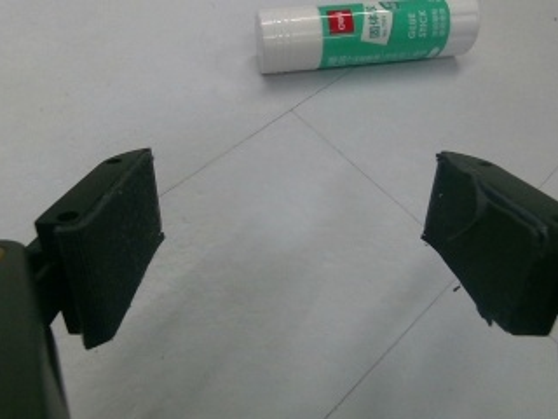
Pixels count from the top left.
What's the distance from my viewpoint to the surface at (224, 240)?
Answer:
0.135 m
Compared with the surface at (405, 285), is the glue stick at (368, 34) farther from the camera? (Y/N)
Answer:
Y
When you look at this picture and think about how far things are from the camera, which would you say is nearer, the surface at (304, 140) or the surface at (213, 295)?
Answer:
the surface at (213, 295)
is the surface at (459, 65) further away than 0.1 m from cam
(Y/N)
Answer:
Y
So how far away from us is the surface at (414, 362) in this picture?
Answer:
0.119 m
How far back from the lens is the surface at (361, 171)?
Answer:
0.150 m
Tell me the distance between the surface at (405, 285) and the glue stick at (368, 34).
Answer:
0.104 m
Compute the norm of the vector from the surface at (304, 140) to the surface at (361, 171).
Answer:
0.027 m
